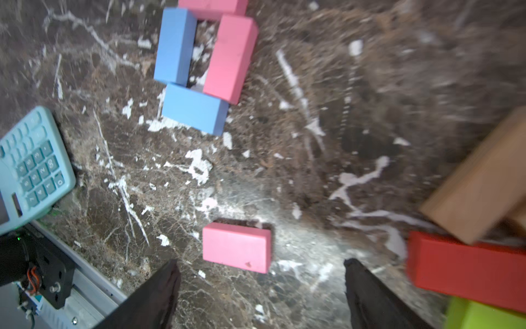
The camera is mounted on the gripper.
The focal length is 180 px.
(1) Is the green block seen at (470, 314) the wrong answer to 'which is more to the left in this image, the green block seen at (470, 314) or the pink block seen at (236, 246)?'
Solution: Yes.
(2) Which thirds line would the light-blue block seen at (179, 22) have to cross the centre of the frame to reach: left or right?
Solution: Right.
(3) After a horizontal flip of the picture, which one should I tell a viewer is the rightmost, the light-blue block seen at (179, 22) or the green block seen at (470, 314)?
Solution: The light-blue block.
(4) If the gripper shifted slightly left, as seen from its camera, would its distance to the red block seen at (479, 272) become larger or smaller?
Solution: Larger.
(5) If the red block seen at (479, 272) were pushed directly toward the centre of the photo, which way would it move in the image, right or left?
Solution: Left.
